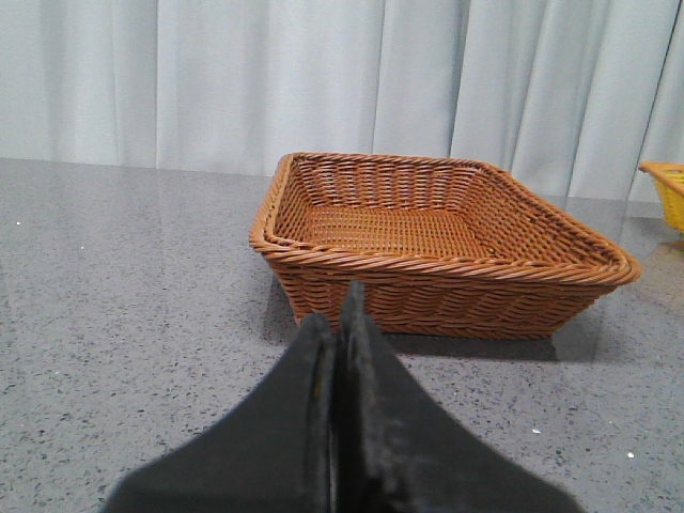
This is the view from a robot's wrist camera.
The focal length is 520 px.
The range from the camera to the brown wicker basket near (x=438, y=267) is 0.298 meters.
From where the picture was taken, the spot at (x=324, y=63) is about 0.739 meters away.
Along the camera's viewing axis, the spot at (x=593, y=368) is 0.330 meters out.
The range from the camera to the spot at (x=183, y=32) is 0.718 meters.
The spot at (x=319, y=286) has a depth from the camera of 0.312 meters.
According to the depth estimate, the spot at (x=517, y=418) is 0.277 meters from the camera.
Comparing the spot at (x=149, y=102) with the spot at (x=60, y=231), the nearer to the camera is the spot at (x=60, y=231).
